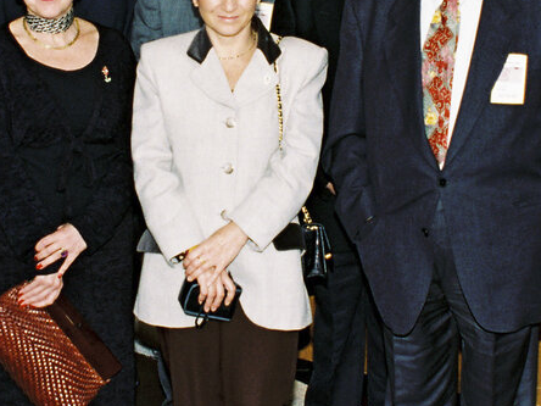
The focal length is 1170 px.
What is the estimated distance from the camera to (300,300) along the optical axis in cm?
294

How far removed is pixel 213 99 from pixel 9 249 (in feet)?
2.16

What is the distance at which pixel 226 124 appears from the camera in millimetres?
2874

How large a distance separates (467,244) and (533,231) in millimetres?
159

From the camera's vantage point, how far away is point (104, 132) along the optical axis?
297cm

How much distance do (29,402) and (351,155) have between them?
105cm

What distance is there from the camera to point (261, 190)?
2.86 m

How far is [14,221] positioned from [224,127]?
0.58 metres

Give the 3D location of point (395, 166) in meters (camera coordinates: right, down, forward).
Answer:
(0.30, -0.09, 2.89)

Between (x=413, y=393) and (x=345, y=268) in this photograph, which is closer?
(x=413, y=393)

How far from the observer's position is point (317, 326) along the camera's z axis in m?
3.64

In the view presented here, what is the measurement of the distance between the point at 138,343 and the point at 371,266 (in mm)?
1891

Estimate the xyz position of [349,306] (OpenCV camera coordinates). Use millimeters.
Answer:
(236, 314, 3598)

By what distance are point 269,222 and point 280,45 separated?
0.46m

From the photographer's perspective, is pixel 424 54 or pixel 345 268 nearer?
pixel 424 54

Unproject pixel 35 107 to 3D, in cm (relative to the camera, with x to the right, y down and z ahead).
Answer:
(-59, -24, 290)

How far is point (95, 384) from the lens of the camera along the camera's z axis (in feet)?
9.61

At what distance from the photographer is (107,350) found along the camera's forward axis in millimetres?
2978

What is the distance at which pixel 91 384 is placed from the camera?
2.93 metres

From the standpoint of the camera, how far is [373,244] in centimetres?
293

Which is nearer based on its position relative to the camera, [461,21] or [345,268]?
[461,21]
